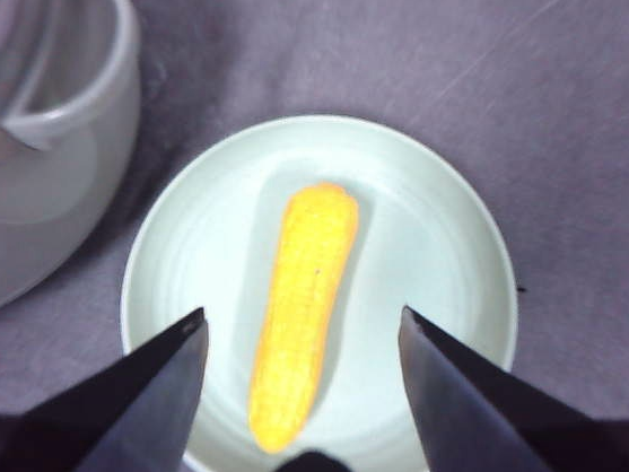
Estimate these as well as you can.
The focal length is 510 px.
Give a pixel on the corn, and its distance along the optical axis in meters. If something is missing from the image, reply 'missing'.
[303, 308], 0.243 m
Guess how far pixel [401, 274] is from the lens. Answer in meters.
0.282 m
What distance is the pale-green plate near [444, 236] from the camera at? Answer in meters. If something is missing from the image, reply 'missing'.
0.281 m
